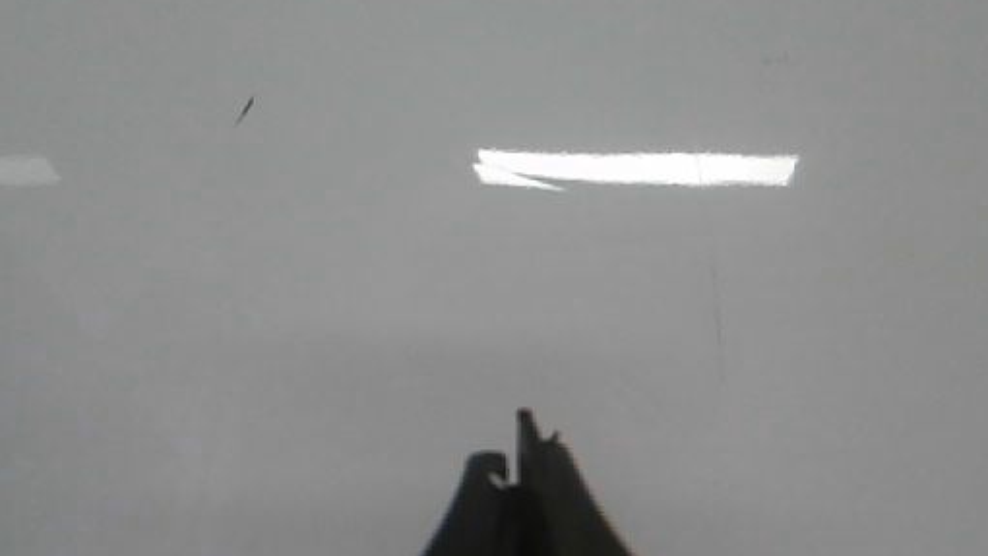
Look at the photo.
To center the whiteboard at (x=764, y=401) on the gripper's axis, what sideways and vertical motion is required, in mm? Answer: right: 88mm and down: 97mm
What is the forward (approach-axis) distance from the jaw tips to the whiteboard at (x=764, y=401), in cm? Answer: approx. 20.6cm
